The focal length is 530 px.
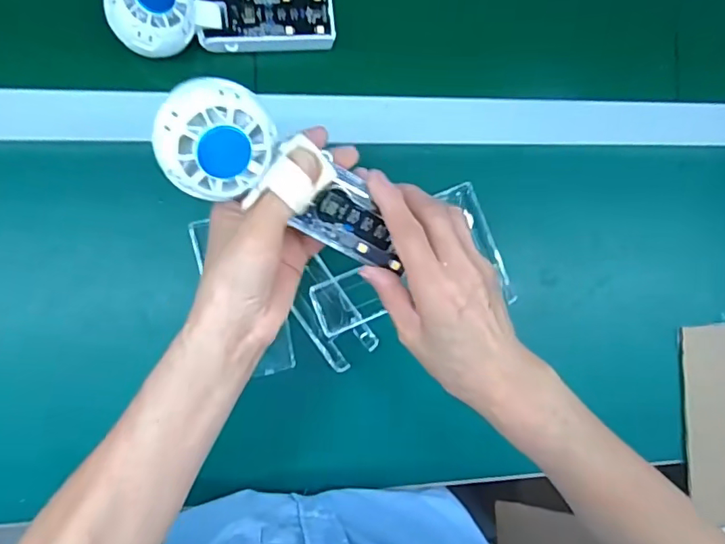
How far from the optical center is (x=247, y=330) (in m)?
0.293

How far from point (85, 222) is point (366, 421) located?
1.256ft

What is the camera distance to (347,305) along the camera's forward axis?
0.440 meters

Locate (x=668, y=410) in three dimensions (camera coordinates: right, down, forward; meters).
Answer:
(0.290, 0.131, 0.499)

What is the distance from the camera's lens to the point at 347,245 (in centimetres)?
32.7

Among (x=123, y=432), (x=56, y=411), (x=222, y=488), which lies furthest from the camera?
(x=56, y=411)

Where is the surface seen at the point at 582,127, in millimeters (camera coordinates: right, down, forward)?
(202, -133, 484)

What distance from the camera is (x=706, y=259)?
1.644 feet

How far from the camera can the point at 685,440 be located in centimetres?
49.8

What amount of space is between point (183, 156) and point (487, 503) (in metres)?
0.524

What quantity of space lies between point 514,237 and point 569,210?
0.056 m

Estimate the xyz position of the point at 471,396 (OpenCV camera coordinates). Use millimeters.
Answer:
(62, 71, 301)

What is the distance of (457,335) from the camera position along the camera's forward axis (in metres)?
0.296

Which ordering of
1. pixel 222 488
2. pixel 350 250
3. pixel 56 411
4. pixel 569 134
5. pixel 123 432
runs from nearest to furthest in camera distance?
pixel 123 432 → pixel 350 250 → pixel 222 488 → pixel 569 134 → pixel 56 411

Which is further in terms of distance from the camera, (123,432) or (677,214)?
(677,214)

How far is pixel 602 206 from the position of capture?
477 mm

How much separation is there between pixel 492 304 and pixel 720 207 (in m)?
0.346

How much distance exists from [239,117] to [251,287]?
0.288 ft

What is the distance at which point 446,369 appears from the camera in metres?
0.303

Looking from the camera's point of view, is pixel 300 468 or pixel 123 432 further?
pixel 300 468

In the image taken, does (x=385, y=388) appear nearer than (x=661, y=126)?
Yes

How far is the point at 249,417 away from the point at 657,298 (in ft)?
1.266

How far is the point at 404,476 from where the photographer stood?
448 millimetres
